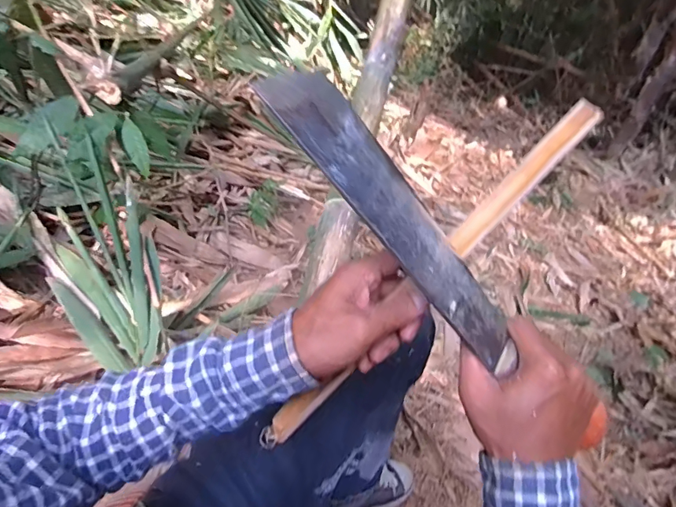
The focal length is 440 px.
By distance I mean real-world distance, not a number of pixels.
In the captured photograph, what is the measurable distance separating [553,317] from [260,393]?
152.9cm

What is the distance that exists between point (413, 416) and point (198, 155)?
933 millimetres

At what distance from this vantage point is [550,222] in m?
2.340

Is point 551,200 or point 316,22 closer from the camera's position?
point 316,22

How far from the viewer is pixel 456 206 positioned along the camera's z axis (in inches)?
75.60

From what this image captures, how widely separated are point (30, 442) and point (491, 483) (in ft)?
1.035

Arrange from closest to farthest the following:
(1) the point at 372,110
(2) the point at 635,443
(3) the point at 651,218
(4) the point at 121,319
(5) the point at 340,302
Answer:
(5) the point at 340,302, (4) the point at 121,319, (1) the point at 372,110, (2) the point at 635,443, (3) the point at 651,218

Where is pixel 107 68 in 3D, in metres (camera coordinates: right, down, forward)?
(-0.339, -0.274, 0.685)

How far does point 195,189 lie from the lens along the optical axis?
1172 mm

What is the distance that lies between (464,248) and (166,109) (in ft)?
5.043

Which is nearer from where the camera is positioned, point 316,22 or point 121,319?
point 121,319

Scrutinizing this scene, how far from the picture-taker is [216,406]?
32.4cm

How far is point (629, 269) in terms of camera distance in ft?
6.238

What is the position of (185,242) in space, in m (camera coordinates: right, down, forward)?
(-0.345, -0.025, 1.044)

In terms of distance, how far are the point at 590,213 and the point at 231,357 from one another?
262.6 centimetres

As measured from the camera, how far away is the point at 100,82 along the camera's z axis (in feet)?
2.194

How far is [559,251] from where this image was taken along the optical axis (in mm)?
2134

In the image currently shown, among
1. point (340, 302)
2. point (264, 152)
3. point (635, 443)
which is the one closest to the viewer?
point (340, 302)

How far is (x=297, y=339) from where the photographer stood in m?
0.296

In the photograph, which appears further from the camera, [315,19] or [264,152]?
[315,19]

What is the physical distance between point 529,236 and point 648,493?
54.34 inches

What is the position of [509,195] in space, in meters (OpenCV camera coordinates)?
(0.121, -0.041, 0.305)

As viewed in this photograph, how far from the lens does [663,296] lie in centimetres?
170.0
